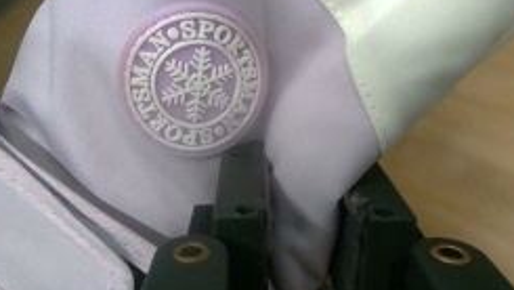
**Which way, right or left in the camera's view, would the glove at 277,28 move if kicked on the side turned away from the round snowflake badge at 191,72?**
left

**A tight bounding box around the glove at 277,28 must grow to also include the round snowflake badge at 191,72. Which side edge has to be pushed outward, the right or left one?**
left

